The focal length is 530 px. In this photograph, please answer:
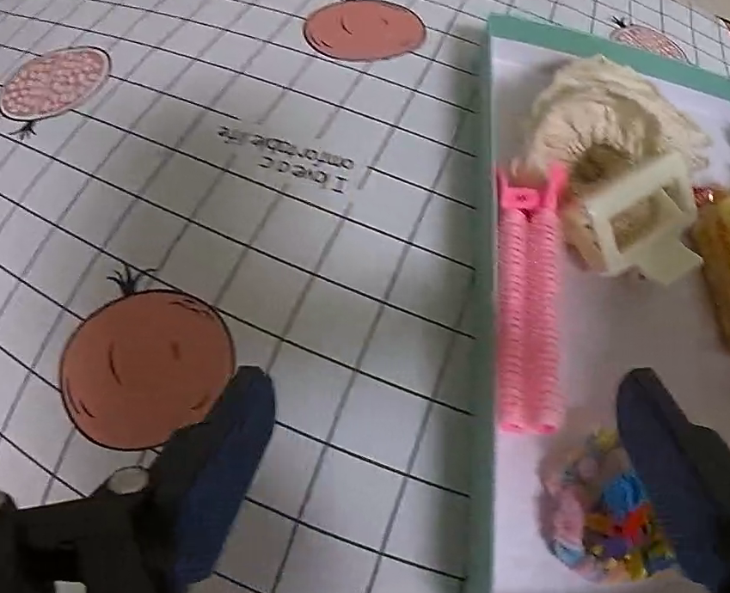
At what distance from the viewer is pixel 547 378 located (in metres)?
0.165

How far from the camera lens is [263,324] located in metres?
0.193

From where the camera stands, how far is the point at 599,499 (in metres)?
0.155

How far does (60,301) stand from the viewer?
189mm

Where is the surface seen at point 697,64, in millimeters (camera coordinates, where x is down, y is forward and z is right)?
(-165, 299, 238)

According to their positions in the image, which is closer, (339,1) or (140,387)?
(140,387)

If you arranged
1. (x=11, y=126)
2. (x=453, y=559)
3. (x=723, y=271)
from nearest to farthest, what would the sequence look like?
(x=453, y=559)
(x=723, y=271)
(x=11, y=126)

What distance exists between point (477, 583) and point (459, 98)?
0.220 metres

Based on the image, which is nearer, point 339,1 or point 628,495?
point 628,495

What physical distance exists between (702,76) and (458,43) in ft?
0.497

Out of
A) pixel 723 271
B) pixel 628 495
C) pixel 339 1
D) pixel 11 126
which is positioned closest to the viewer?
pixel 628 495

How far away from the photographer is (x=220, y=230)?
20.8 centimetres

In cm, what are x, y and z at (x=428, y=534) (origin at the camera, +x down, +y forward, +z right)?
(8.1, 16.4, 1.9)

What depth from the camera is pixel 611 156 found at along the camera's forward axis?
0.699 feet

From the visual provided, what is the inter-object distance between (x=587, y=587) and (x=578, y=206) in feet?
0.462

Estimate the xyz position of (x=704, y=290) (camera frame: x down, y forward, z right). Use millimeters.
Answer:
(1, 210, 157)

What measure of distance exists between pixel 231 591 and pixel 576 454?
0.411 feet

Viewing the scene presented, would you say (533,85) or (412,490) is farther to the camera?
(533,85)

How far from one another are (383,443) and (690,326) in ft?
0.468

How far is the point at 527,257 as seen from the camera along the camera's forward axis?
184 mm

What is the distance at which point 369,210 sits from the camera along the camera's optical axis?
21.8 cm

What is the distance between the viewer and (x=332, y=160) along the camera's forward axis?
0.228 m

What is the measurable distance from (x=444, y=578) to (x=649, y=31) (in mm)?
370
